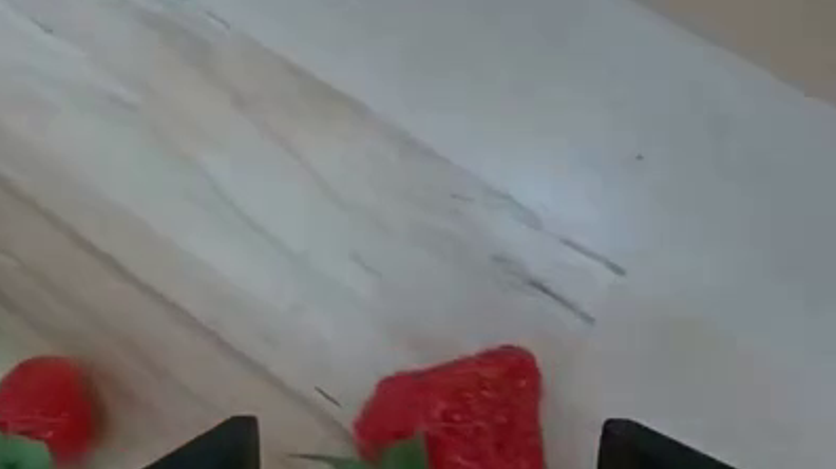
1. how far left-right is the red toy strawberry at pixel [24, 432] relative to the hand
left: 73 millimeters
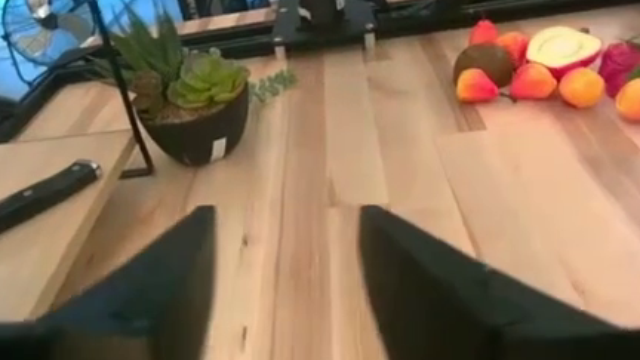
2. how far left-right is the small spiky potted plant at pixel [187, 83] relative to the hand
left: 66 millimeters
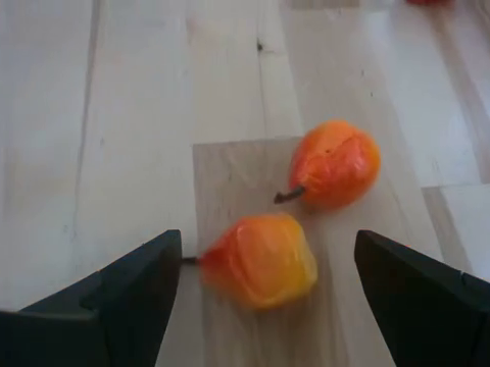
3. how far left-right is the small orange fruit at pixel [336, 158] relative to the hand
right: 20 millimeters
